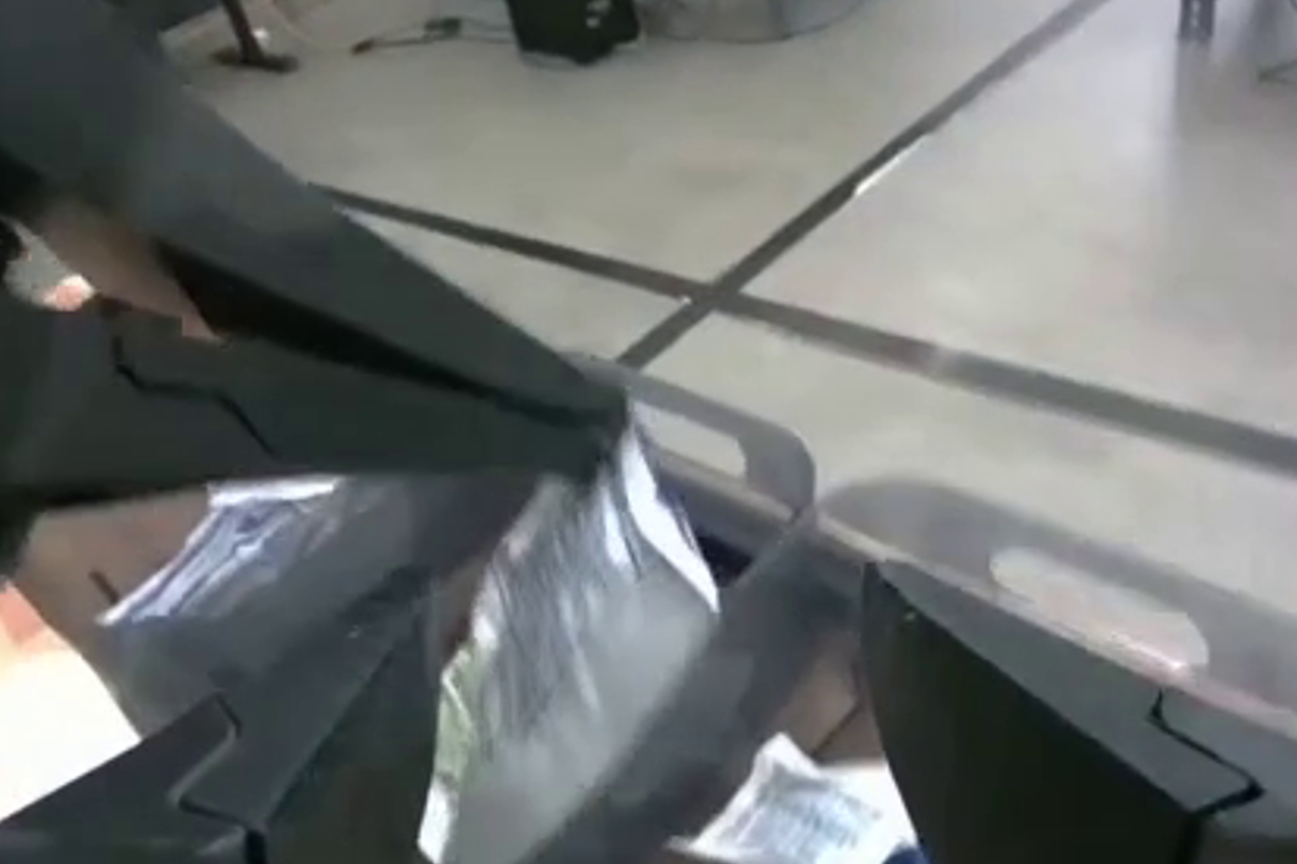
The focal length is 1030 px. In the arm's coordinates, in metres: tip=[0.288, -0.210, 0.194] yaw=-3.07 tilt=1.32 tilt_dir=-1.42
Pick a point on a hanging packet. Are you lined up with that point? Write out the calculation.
Hanging packet: pixel (560, 623)
Where the gripper would land if lowered straight down: (677, 614)
Gap right in the picture ≈ -0.011 m
Gap up in the picture ≈ -0.004 m
Picture right, in the arm's axes = (cos(yaw), sin(yaw)) = (cos(-3.07), sin(-3.07)) = (-0.997, -0.072)
Picture up, in the arm's axes = (-sin(yaw), cos(yaw)) = (0.072, -0.997)
Move = gap right × picture right + gap up × picture up = -0.011 × (-0.997, -0.072) + (-0.004) × (0.072, -0.997) = (0.011, 0.005) m
Goal = tip + move = (0.288, -0.210) + (0.011, 0.005) = (0.299, -0.205) m
Distance to move = √(0.011² + 0.005²) = 0.012 m
Lined up (within 0.02 m)? 0.012 < 0.02, so yes
